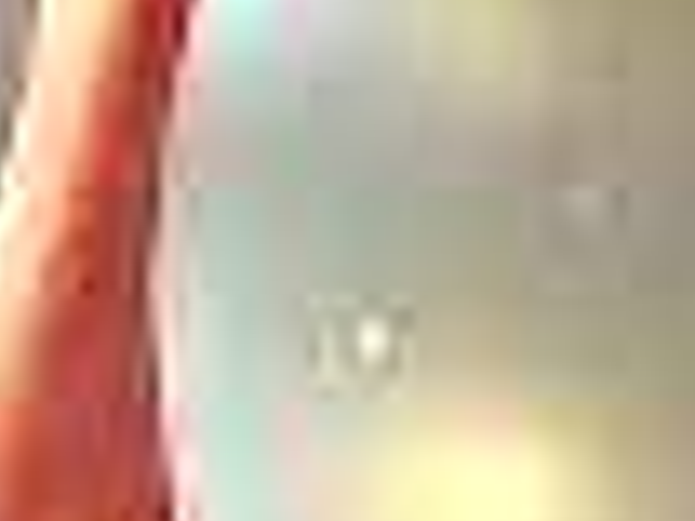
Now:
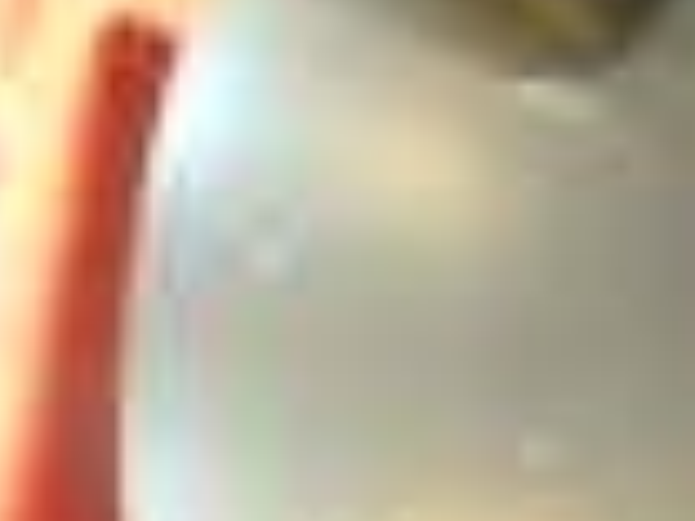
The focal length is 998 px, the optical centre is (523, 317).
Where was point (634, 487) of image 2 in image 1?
[683, 264]
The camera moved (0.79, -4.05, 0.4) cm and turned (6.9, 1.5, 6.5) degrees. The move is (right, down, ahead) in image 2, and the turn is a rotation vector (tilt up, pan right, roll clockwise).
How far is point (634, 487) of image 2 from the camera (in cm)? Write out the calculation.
In image 1: (683, 264)
Lens distortion: small
Without the rotation = (683, 264) rotated by (-6.9, -1.5, -6.5) degrees = (656, 368)
Shift in y = 368 - 487 = -119 px
Pixels from centre = 368 - 317 = 51 px
Depth = (focal length · move down - pixels from centre · move ahead) / shift = (998 · (-4.05) - 51 · 0.4) / (-119) = (-4041.9 - 20.4) / (-119) = -4062.3 / (-119) = 34.1 cm
